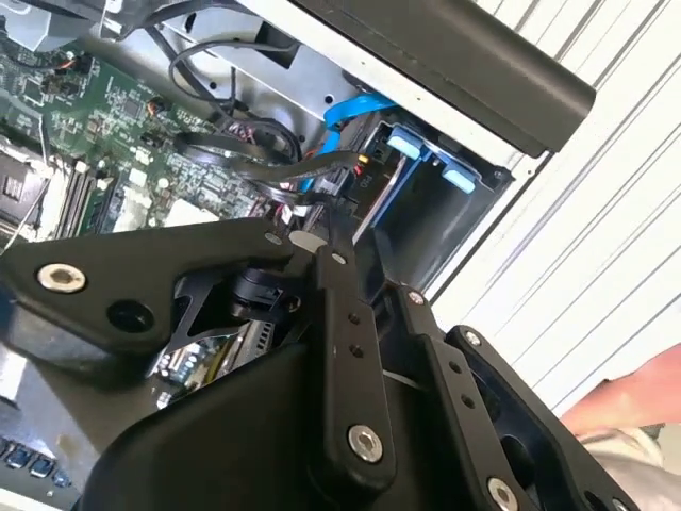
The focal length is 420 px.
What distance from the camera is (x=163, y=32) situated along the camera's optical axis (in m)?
0.320

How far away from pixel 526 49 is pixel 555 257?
25.4cm

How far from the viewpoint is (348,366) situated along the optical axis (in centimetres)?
8.1

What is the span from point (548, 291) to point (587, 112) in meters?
0.255

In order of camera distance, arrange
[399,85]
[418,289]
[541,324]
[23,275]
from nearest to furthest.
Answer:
[23,275], [399,85], [418,289], [541,324]

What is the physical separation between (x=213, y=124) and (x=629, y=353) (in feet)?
1.504

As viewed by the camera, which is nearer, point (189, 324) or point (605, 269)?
point (189, 324)

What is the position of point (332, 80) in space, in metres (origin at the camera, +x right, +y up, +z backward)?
(-0.004, 0.102, -0.246)

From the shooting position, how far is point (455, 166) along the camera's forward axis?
20.6cm

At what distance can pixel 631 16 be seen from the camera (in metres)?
0.294

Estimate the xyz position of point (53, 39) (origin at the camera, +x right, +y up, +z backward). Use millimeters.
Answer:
(-175, 131, -256)

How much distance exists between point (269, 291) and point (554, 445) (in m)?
0.075

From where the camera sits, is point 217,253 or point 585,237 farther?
point 585,237

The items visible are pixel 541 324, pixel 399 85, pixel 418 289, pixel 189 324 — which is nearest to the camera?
pixel 189 324

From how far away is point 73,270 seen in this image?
0.242ft

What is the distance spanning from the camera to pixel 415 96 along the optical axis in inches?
7.16

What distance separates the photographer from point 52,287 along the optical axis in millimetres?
69

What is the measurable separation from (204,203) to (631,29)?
1.166 feet

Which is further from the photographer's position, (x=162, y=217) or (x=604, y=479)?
(x=162, y=217)

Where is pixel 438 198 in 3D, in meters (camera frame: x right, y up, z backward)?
(0.069, 0.038, -0.290)

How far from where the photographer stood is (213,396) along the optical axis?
71 mm

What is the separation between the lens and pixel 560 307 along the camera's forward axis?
404 mm

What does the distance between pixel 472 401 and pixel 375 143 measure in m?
0.149
